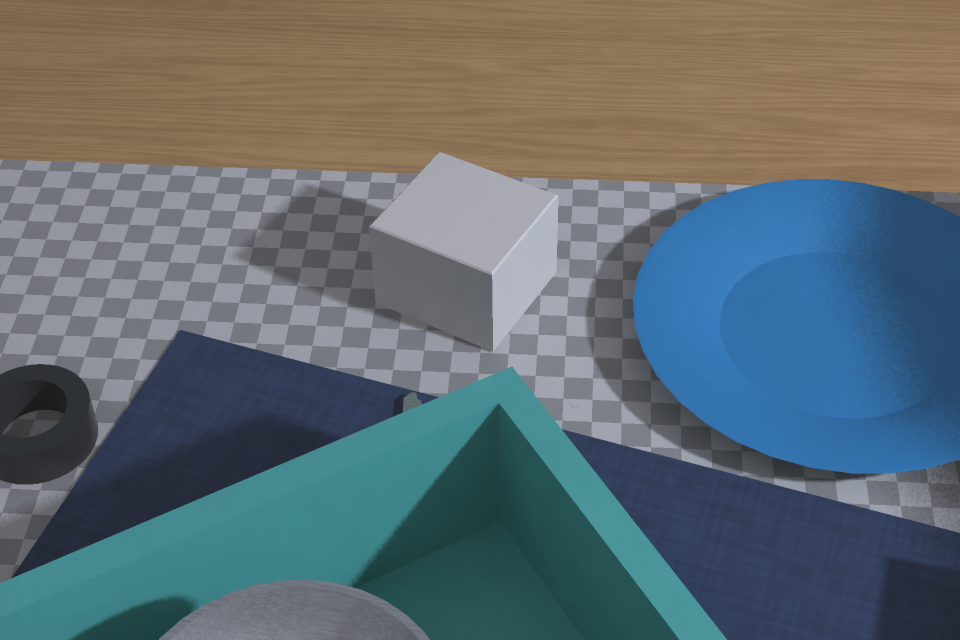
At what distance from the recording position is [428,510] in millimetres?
608

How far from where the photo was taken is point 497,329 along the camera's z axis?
2.307 feet

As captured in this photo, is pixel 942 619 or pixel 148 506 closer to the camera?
pixel 942 619

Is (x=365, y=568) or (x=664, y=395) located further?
(x=664, y=395)

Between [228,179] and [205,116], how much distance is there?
1060mm

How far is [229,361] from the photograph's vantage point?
0.71 meters

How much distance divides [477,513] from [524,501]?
0.102 ft

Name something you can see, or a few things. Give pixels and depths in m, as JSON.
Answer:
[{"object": "plate", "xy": [812, 323], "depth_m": 0.713}]

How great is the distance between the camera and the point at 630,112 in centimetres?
181.9

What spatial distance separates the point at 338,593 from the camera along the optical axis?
53.0 cm

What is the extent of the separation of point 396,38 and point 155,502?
134.2 cm

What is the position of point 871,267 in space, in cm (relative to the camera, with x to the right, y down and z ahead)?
(18.2, -2.4, 73.8)

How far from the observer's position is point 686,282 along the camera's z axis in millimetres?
723

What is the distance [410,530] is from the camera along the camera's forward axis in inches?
24.04

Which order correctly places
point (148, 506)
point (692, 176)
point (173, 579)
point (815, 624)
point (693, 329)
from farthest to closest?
point (692, 176) → point (693, 329) → point (148, 506) → point (815, 624) → point (173, 579)

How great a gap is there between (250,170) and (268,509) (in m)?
0.28

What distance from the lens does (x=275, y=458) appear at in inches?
26.25

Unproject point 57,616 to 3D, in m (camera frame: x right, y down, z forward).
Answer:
(-0.143, 0.100, 0.538)
